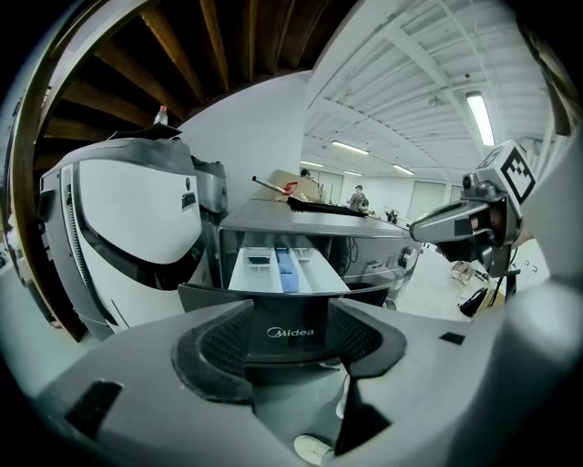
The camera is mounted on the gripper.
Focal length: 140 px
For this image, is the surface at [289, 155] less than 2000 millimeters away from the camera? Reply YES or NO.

YES.

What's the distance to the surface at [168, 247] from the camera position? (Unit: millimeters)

341 millimeters.

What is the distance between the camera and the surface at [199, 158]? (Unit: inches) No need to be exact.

47 inches.

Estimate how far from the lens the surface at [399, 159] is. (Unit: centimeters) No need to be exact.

324 centimeters.

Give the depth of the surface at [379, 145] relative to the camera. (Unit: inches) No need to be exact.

113 inches.

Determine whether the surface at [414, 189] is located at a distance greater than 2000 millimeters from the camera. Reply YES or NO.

YES.

